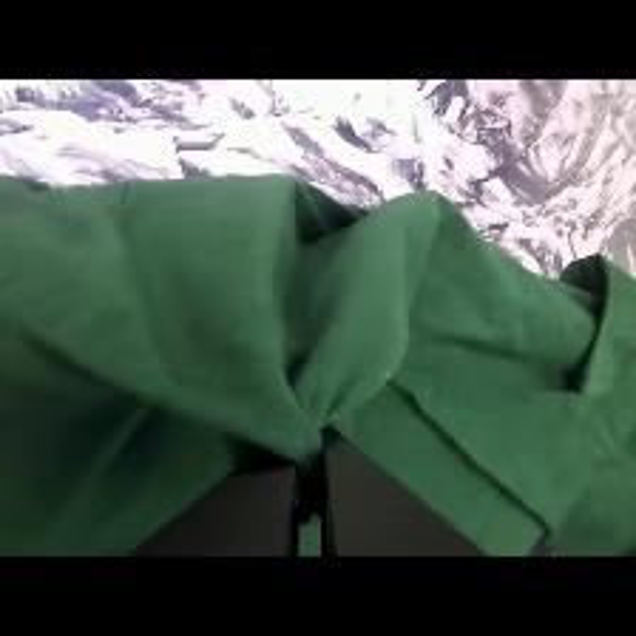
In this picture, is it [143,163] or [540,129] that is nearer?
[143,163]

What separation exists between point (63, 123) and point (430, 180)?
23.2 cm

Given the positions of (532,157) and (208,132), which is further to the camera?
(532,157)

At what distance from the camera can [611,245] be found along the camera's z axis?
557 mm

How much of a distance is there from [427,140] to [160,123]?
0.606 feet

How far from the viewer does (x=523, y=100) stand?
496mm

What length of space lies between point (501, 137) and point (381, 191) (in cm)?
12.6

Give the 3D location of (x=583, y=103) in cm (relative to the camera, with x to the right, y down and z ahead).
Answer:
(22.7, -18.0, 54.2)

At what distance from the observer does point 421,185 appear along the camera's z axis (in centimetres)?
43.1

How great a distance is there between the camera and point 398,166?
0.420 metres

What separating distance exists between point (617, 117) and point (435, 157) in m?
0.231

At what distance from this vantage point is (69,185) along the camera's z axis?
0.996 feet

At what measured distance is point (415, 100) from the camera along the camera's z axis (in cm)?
43.1

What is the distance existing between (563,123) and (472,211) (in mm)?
135

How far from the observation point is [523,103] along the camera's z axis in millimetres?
496

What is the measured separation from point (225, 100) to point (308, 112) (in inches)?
2.08

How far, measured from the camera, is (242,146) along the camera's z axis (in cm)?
35.5

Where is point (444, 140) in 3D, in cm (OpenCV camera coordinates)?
(9.6, -12.3, 44.5)

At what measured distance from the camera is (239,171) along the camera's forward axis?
0.353 meters

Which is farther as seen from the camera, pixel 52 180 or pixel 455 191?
pixel 455 191

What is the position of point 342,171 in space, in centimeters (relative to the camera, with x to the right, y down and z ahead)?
(2.6, -9.1, 39.4)
